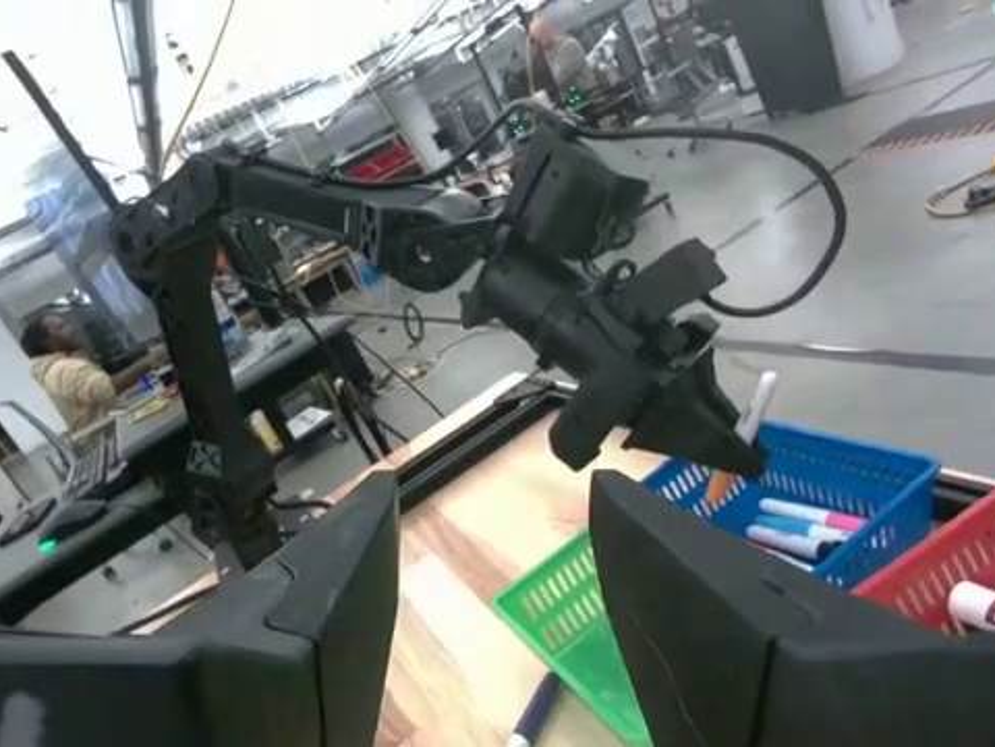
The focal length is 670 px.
<question>From the wrist camera, does the pink-capped marker at (780, 507) show up left or right of the gripper?</question>
<answer>From the hand's current position, the pink-capped marker at (780, 507) is to the right.</answer>
<question>Please say if the square blue plastic bin at (834, 474) is on the left or right of the tool.</question>
<answer>To grasp the square blue plastic bin at (834, 474), the jaws have to slide right.</answer>
<question>Tell me whether the jaws would still fall short of the square blue plastic bin at (834, 474) once pushed 40 centimetres along their axis. Reply YES or NO.</question>
<answer>NO</answer>
<question>What is the up/down distance the TCP must travel in the tool frame to align with the pink-capped marker at (780, 507)? Use cm. Round it.</question>
<answer>In the end effector frame, the vertical misalignment between the approach axis and the pink-capped marker at (780, 507) is 18 centimetres down.</answer>
<question>Tell me the distance between the camera and the pink-capped marker at (780, 507). Use cm. Round it.</question>
<answer>Measured from the camera, the pink-capped marker at (780, 507) is 45 centimetres away.</answer>
